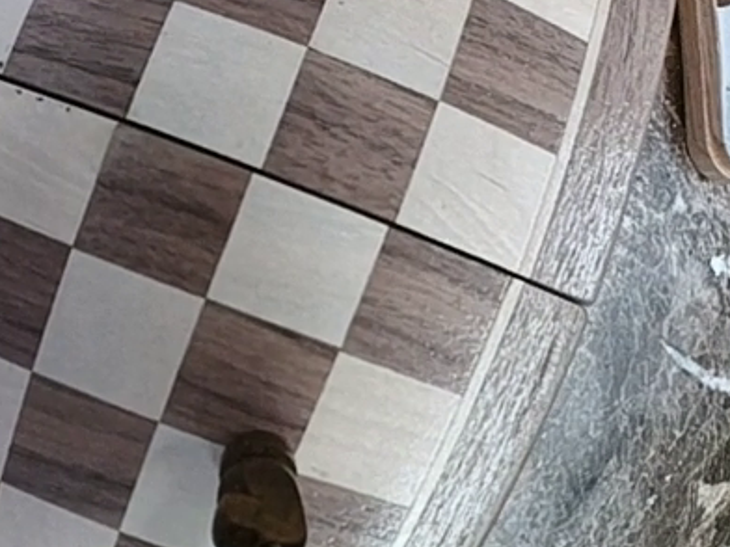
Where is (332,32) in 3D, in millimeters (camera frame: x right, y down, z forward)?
(-6, -52, 131)

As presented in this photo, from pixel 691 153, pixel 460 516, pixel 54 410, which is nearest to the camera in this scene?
pixel 54 410

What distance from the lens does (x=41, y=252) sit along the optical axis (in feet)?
0.405

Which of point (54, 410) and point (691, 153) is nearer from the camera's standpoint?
point (54, 410)

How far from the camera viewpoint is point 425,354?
0.141 metres

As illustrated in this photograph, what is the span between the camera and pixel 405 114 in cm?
13.5

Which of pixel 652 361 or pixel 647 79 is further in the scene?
pixel 652 361

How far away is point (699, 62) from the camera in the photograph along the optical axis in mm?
167

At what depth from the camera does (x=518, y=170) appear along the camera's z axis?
141mm

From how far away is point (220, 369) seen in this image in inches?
5.24

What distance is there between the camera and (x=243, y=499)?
0.108 m

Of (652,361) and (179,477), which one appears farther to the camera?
(652,361)

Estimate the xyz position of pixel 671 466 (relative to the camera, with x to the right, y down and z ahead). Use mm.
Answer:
(102, 62, 188)

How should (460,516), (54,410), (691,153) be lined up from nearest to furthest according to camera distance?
(54,410) < (460,516) < (691,153)

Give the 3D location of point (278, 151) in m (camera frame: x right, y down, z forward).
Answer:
(-0.018, -0.025, 0.131)

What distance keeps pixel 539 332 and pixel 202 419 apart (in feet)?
0.258

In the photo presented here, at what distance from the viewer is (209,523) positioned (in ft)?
0.447

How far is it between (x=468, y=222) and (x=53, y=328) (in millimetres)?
93

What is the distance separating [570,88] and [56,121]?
11.6 cm

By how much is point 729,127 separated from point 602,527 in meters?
0.131

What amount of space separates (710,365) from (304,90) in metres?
0.153

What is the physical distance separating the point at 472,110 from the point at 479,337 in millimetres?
50

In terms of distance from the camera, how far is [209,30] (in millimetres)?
126
